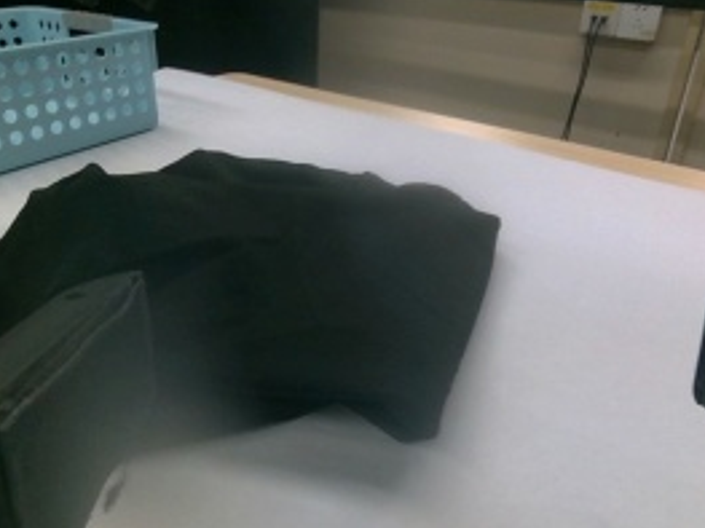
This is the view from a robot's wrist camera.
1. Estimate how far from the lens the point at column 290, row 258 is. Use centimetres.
27.7
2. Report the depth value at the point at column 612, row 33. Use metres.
1.338
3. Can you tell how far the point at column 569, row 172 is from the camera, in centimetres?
41.7
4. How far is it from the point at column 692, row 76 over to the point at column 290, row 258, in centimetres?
138.2
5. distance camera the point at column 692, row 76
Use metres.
1.305
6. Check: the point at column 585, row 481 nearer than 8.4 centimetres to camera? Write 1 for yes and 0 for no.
0
